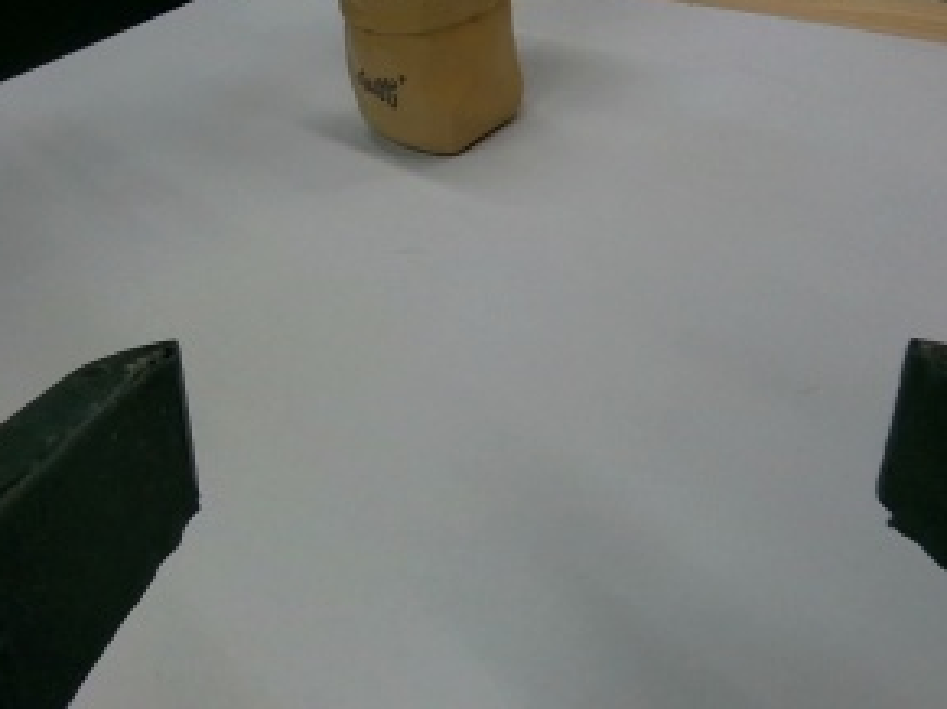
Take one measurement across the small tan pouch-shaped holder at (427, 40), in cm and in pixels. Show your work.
Actual span ≈ 7.2 cm
Edge pixels: (350, 54), (512, 35)
Apparent span = sqrt((512 - 350)^2 + (54 - 35)^2) = 163 px
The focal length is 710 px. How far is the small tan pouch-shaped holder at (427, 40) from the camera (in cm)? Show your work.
Distance from the camera = focal length * actual span / apparent span = 710 * 7.2 / 163 = 31.4 cm
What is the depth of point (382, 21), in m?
0.288
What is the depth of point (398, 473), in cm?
20.1
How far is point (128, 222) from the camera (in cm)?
33.6
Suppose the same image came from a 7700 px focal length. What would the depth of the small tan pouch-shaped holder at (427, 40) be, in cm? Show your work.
Distance from the camera = focal length * actual span / apparent span = 7700 * 7.2 / 163 = 340.1 cm
